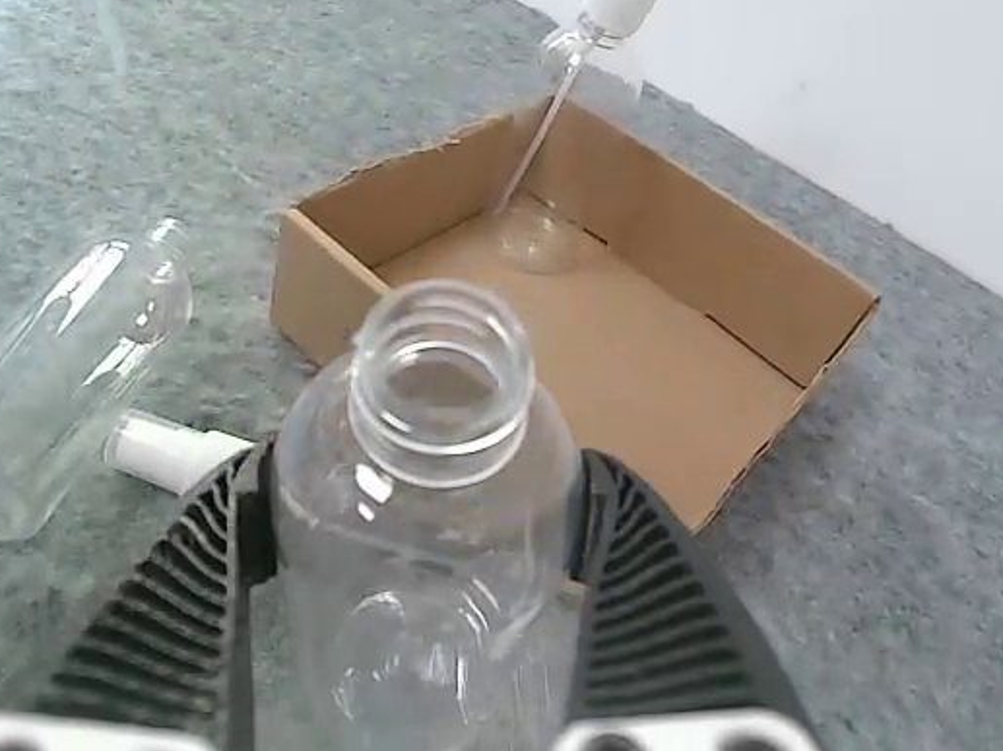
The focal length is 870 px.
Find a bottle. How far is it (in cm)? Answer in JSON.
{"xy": [425, 472], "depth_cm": 11.2}
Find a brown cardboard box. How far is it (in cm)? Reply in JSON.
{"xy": [697, 323], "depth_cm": 36.7}
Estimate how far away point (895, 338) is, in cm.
39.6
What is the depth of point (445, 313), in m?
0.116
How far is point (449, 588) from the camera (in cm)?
12.1
